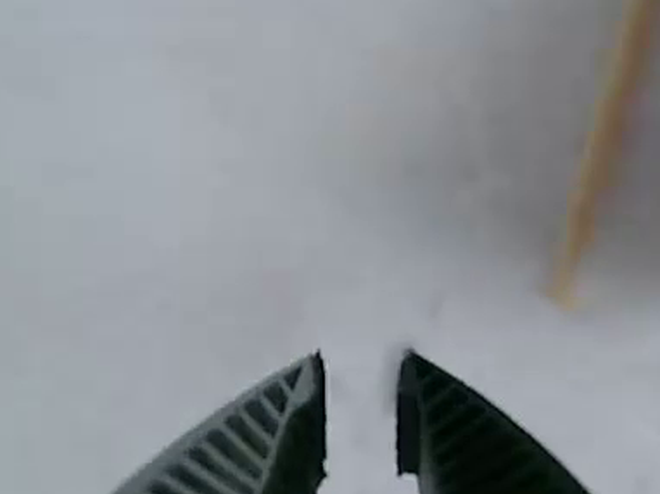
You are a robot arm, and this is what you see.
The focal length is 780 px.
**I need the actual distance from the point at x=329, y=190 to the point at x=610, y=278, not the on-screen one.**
5.8 centimeters

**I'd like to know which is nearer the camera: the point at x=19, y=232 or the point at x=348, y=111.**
The point at x=348, y=111 is closer.

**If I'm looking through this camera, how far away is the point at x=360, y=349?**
Approximately 16.5 centimeters.

